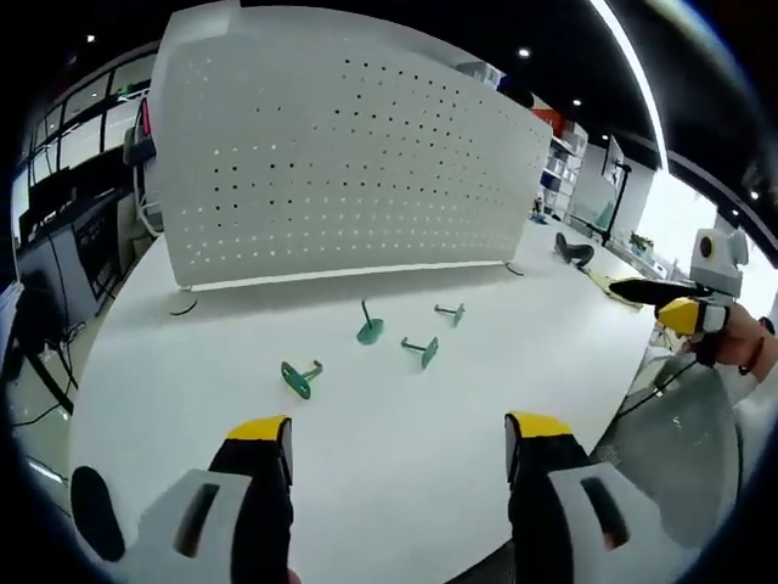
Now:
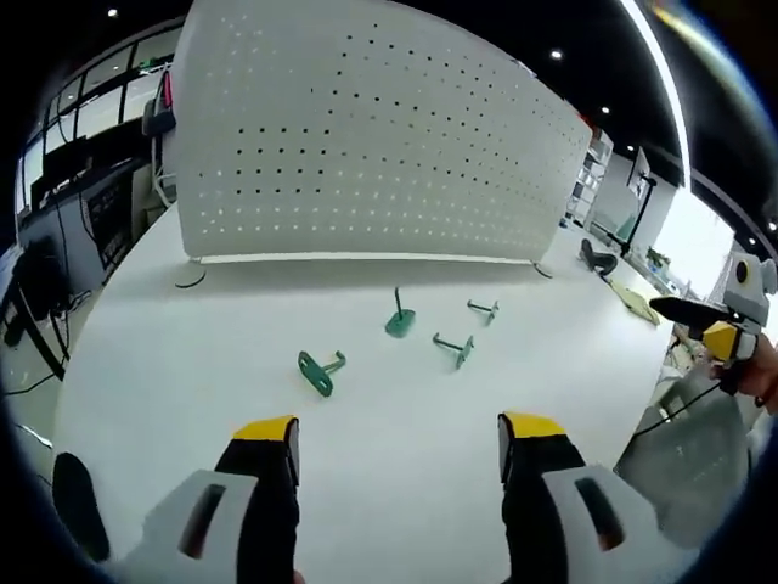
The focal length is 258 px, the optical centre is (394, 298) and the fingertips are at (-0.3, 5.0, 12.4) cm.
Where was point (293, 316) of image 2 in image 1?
[274, 333]
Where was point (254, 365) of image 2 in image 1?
[243, 377]
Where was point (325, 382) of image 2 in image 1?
[304, 387]
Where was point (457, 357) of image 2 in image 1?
[422, 357]
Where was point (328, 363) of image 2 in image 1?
[307, 371]
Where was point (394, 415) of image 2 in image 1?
[367, 412]
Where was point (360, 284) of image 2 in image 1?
[332, 299]
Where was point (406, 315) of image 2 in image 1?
[375, 324]
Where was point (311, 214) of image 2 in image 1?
[285, 240]
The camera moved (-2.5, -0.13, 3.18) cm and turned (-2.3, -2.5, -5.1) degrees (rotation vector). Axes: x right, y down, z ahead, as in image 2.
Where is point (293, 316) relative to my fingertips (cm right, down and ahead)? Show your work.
In image 1: (274, 333)
Lens distortion: small
With the camera's turn undone = (274, 333) rotated by (2.3, 2.5, 5.1) degrees = (286, 312)
Parallax in x = 286 - 293 = -7 px, too small to triangulate
Depth by eye ≈ 26.0 cm
Right of the camera ≈ -10.8 cm
Down from the camera ≈ 2.0 cm
Offset = (right, down, depth) - fingertips = (-10.8, 2.0, 26.0) - (-0.3, 5.0, 12.4) = (-10.5, -3.0, 13.6) cm
Is that point where the fingertips would close? no
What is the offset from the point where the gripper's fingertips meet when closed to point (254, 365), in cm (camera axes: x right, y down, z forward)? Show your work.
In image 1: (243, 377)
Lens distortion: too large to triangulate
Depth by eye ≈ 20.1 cm
Right of the camera ≈ -12.6 cm
Down from the camera ≈ 6.1 cm
Offset = (right, down, depth) - fingertips = (-12.6, 6.1, 20.1) - (-0.3, 5.0, 12.4) = (-12.3, 1.1, 7.7) cm
Is that point where the fingertips would close? no
